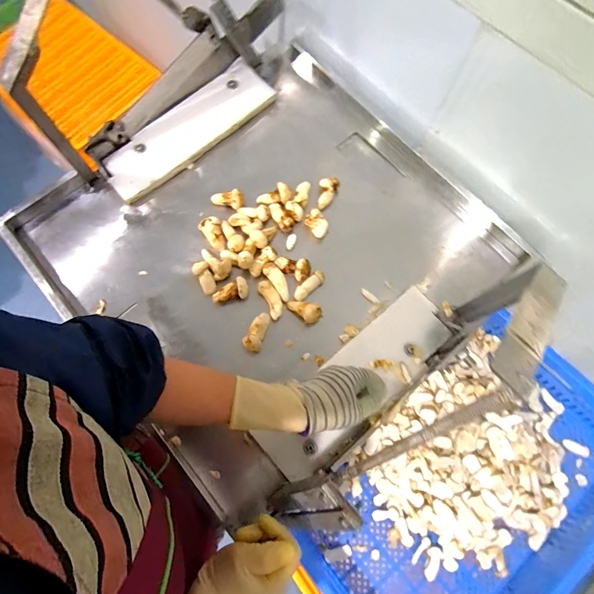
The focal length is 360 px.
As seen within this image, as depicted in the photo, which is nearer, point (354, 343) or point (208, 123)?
point (354, 343)

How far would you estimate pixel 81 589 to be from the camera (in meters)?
0.164

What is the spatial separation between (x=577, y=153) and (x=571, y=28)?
15.0cm

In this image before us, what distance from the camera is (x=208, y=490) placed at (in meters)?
0.463

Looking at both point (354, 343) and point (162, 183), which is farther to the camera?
point (162, 183)

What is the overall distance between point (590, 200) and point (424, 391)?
0.401m

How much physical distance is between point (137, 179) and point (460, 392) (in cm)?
69.5

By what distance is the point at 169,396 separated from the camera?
34.0 centimetres

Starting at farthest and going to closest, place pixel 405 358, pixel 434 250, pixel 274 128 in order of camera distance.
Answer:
1. pixel 274 128
2. pixel 434 250
3. pixel 405 358

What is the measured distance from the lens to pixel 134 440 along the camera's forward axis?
1.225 ft

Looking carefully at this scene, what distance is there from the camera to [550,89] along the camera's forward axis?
0.477 m

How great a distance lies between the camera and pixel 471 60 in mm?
470

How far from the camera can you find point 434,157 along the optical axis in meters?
0.604

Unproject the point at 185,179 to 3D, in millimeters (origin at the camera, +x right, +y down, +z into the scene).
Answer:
(-186, -196, 595)

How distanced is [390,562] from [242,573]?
435mm

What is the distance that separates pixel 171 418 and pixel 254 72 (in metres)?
0.597

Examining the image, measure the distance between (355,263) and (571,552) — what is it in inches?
23.42

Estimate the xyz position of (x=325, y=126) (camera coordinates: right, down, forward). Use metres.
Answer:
(0.048, -0.294, 0.632)

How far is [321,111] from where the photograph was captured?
2.100 feet

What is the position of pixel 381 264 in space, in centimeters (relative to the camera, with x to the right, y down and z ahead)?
(13.1, -5.0, 57.3)

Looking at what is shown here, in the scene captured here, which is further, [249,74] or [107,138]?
[249,74]

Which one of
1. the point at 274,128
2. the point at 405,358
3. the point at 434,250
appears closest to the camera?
the point at 405,358

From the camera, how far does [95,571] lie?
0.575 ft
